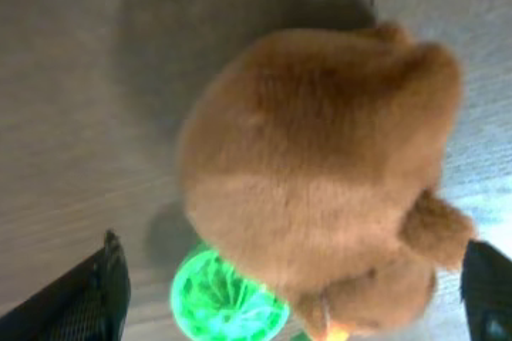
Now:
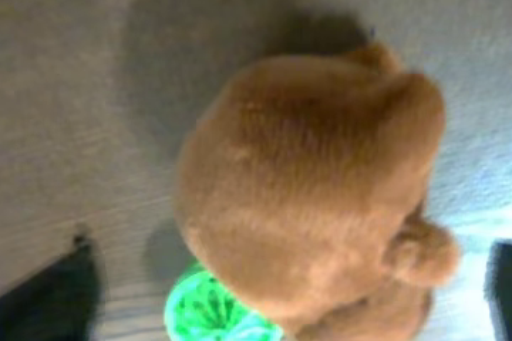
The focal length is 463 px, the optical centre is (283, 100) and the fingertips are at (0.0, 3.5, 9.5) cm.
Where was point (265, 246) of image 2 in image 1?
[274, 214]
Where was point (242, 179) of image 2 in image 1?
[254, 146]
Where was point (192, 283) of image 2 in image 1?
[198, 263]
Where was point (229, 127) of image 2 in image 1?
[244, 92]
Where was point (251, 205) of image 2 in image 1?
[261, 172]
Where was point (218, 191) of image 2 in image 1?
[227, 154]
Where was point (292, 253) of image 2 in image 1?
[301, 222]
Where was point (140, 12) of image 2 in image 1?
out of view
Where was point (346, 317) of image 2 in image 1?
[351, 289]
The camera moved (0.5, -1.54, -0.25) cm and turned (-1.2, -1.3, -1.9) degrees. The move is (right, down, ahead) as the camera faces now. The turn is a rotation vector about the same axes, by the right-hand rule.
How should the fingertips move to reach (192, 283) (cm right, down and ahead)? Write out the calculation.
Match in image 1: (198, 263)
Lens distortion: small
Without the rotation = (198, 263) rotated by (1.2, 1.3, 1.9) degrees = (204, 249)
Disparity in y = 249 - 283 = -34 px
Pixels from centre = 249 - 100 = 149 px
Depth = (focal length × move down - pixels from centre × move ahead) / disparity = (463 × (-1.54) - 149 × (-0.25)) / (-34) = (-713.02 - (-37.25)) / (-34) = -675.77 / (-34) = 19.9 cm
Right of the camera = (x - centre x) × depth / focal length = (192 - 283) × 19.9 / 463 = -3.9 cm
Down from the camera = (y - centre y) × depth / focal length = (283 - 100) × 19.9 / 463 = 7.9 cm
From the fingertips = (right, down, depth) - fingertips = (-3.9, 7.9, 19.9) - (0.0, 3.5, 9.5) = (-3.9, 4.4, 10.4) cm
Would the fingertips close on that exact spot? no
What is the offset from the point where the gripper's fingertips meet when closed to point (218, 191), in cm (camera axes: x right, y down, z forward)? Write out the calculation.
Match in image 1: (227, 154)
Lens distortion: small
Without the rotation = (227, 154) rotated by (1.2, 1.3, 1.9) degrees = (236, 142)
Disparity in y = 142 - 191 = -49 px
Pixels from centre = 142 - 100 = 42 px
Depth = (focal length × move down - pixels from centre × move ahead) / disparity = (463 × (-1.54) - 42 × (-0.25)) / (-49) = (-713.02 - (-10.5)) / (-49) = -702.52 / (-49) = 14.3 cm
Right of the camera = (x - centre x) × depth / focal length = (218 - 283) × 14.3 / 463 = -2.0 cm
Down from the camera = (y - centre y) × depth / focal length = (191 - 100) × 14.3 / 463 = 2.8 cm
From the fingertips = (right, down, depth) - fingertips = (-2.0, 2.8, 14.3) - (0.0, 3.5, 9.5) = (-2.0, -0.7, 4.8) cm
Would the fingertips close on that exact spot? no
